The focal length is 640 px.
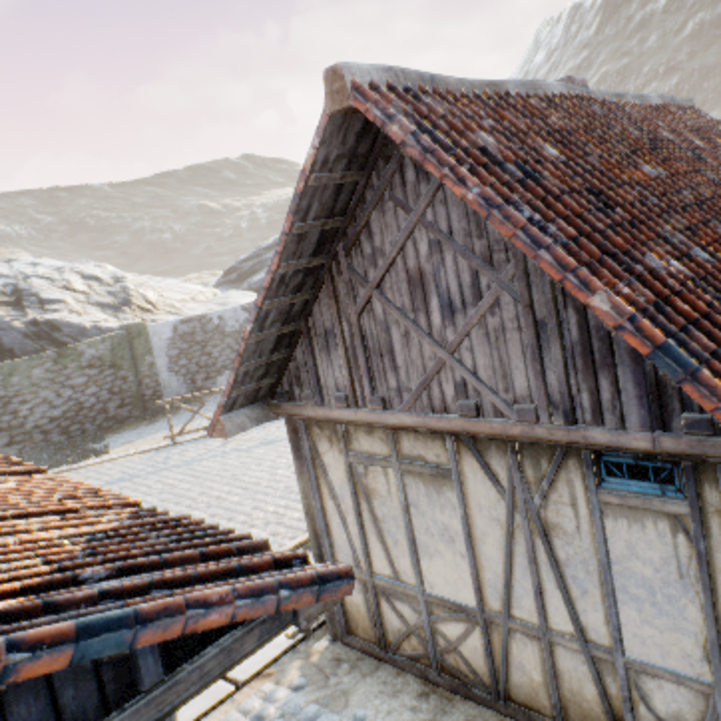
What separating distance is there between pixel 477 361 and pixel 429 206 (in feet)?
4.41

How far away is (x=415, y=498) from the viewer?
665cm

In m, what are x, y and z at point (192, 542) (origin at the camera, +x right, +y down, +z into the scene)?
(-0.94, 1.02, 4.02)

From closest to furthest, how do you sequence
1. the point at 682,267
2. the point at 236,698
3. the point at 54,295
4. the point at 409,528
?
the point at 682,267, the point at 409,528, the point at 236,698, the point at 54,295

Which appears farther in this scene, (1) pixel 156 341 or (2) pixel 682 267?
(1) pixel 156 341

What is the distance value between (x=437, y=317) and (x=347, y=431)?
2.20m

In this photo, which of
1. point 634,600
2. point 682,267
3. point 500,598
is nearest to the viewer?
point 682,267

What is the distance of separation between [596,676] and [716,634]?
4.22 feet

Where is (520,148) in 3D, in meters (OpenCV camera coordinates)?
(1.31, -1.73, 4.89)

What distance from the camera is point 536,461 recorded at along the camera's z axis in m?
5.39

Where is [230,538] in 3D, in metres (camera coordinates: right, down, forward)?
(-0.75, 1.05, 4.17)

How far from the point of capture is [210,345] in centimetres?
2494

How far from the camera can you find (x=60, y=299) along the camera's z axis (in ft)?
94.8

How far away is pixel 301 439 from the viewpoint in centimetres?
776

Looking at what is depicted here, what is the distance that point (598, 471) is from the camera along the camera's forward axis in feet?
16.3

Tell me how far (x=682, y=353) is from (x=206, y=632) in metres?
2.75

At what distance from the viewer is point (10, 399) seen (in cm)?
2074

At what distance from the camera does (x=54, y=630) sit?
2692mm

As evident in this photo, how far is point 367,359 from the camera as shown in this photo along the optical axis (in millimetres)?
6196

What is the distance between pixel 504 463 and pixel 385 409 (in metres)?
1.24

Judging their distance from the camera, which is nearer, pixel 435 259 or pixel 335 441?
pixel 435 259

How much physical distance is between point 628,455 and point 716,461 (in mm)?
665
